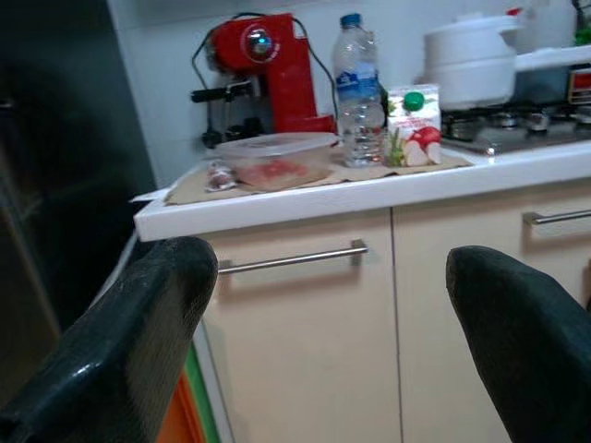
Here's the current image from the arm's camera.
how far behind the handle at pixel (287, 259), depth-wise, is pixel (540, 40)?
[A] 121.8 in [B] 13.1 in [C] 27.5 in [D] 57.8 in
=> [B] 13.1 in
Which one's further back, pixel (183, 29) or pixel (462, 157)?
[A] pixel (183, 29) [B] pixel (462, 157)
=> [A] pixel (183, 29)
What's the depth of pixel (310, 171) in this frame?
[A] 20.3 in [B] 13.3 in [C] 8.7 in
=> [A] 20.3 in
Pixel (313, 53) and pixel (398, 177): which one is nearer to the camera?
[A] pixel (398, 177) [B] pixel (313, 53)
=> [A] pixel (398, 177)
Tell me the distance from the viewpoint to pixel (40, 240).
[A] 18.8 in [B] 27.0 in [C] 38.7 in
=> [A] 18.8 in
